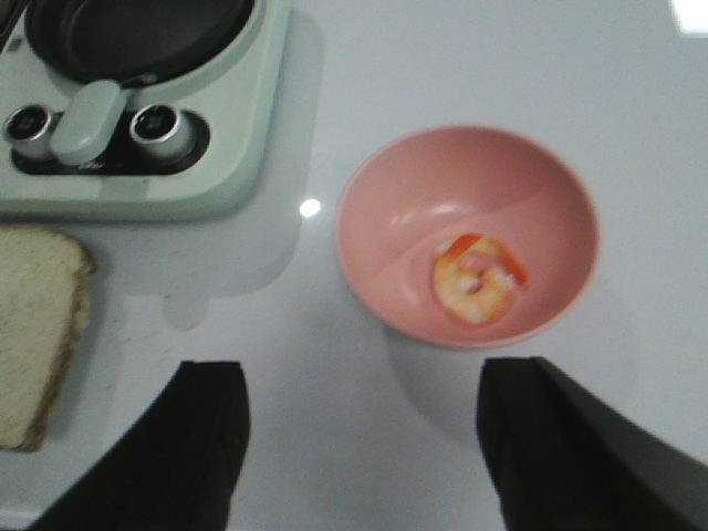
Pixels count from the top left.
Q1. In a selfie-style mirrored version of this photo, is the shrimp on the right side?
A1. No.

Q2. If the hand sits mid-frame, which side of it, right or left, has more room to spare because of the shrimp?
A2. Left.

